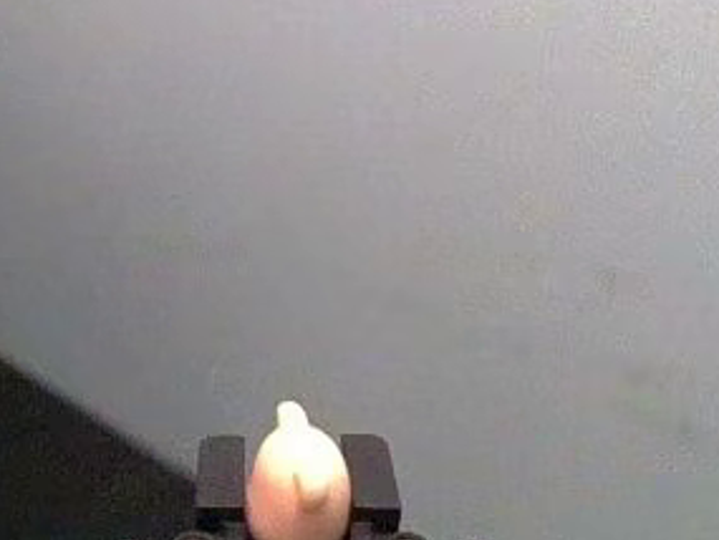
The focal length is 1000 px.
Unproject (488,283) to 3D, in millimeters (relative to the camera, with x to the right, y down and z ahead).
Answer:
(63, 6, 514)

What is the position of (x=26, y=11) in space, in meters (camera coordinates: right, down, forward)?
(-0.265, -0.205, 0.751)

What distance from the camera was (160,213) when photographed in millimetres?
680

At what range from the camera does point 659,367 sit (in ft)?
1.521

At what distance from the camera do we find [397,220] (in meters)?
0.545

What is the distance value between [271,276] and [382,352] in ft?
0.303

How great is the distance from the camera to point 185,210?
661 mm

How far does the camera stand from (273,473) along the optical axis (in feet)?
0.480

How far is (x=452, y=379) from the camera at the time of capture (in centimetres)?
54.0

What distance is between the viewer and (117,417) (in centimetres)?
75.7

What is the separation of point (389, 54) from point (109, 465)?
0.360 metres

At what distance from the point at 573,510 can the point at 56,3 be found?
0.505 m

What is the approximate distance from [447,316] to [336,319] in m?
0.080

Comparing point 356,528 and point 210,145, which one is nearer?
point 356,528

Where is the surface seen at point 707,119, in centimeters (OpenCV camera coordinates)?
(14.4, -6.3, 42.6)

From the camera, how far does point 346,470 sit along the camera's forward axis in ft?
0.500

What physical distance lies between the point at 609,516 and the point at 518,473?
0.049 meters

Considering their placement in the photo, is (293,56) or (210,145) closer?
(293,56)

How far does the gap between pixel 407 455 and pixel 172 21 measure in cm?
31.1

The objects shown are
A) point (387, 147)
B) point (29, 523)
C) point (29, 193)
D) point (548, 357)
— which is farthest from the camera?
point (29, 193)

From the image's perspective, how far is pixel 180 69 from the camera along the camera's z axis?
64.0 cm

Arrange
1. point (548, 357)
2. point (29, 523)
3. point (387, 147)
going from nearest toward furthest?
point (548, 357) → point (387, 147) → point (29, 523)
